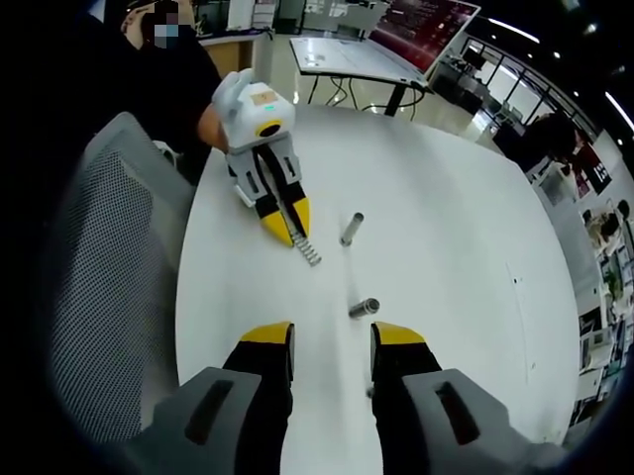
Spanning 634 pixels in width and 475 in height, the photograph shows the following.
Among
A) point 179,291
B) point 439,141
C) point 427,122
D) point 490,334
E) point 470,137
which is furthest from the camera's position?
point 470,137

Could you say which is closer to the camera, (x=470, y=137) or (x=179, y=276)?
(x=179, y=276)

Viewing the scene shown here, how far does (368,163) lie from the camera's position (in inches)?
14.32

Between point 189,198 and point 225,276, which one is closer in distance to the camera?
point 225,276

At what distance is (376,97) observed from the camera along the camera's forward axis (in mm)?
2217

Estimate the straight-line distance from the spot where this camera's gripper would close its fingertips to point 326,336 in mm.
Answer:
96

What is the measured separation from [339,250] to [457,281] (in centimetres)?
19.2

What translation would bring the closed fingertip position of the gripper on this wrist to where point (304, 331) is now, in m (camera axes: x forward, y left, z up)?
(0.082, 0.026, -0.042)

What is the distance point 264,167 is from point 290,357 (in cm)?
28.1

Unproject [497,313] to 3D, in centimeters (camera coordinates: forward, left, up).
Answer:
(25.2, -30.0, -13.8)

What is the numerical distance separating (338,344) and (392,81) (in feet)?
1.451

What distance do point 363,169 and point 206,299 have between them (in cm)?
31.3

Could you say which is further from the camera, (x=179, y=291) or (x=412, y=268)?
(x=412, y=268)

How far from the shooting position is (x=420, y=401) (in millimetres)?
41

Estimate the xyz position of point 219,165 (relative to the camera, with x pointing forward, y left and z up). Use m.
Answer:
(0.305, 0.176, 0.114)

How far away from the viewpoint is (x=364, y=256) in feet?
0.872

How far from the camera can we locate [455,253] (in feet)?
0.974

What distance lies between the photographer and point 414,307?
0.241m

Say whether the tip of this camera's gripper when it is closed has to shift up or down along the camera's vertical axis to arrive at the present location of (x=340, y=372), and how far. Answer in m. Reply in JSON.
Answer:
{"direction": "down", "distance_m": 0.086}

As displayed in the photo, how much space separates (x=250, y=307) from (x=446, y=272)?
273 mm

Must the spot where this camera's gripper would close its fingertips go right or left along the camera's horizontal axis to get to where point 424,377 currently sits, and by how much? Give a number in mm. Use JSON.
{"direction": "right", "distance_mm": 29}

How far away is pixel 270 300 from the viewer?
0.716 ft

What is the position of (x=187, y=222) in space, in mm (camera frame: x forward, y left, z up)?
(262, 202, 18)

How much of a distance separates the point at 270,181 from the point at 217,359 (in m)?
0.244

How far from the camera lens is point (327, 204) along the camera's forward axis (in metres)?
0.298

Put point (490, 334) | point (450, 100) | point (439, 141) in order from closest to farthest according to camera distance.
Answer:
point (490, 334), point (439, 141), point (450, 100)

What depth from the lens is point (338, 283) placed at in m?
0.242
